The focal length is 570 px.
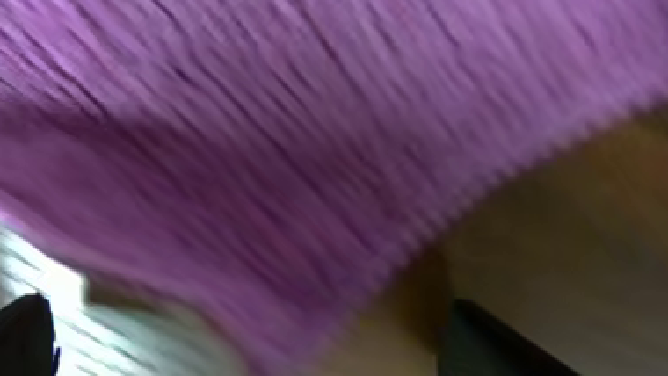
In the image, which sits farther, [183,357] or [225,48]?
[183,357]

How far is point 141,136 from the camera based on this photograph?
0.293ft

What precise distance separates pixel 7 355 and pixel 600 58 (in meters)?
0.095

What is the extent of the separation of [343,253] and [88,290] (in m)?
0.048

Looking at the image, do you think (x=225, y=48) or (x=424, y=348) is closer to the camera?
(x=225, y=48)

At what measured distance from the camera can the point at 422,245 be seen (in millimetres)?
100

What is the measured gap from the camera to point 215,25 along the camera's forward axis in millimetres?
83

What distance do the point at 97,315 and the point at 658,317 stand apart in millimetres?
96

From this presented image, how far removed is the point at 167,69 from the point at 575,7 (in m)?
0.061

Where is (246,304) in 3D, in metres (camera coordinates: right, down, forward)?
(-0.015, 0.020, 0.101)

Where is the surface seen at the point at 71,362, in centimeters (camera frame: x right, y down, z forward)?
(-5.0, 3.4, 10.6)

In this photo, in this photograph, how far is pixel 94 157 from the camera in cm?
9.1

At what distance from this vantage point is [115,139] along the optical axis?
0.294ft

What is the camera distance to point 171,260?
98 mm

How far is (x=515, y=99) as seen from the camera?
9.2 centimetres

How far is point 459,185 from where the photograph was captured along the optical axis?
9.6 cm

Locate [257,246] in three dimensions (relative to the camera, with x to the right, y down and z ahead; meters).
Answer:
(-0.013, 0.010, 0.097)

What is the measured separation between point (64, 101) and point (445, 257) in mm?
68

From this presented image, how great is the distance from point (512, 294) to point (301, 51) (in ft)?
0.177

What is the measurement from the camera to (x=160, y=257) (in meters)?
0.097
